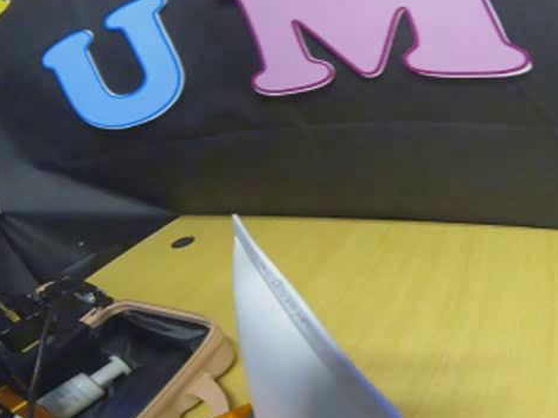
From where the camera stands, is the wooden table at pixel <547, 368> or point <489, 52> closer? Answer: The wooden table at pixel <547, 368>.
From where the camera stands, is point <307, 62> or point <504, 330> closer? Answer: Point <504, 330>.
From where the camera stands, is point <482, 103> or point <44, 156> closer? Answer: Point <482, 103>.
From where the camera stands, is point <34, 113> or point <316, 40> closer? Answer: Point <316, 40>.
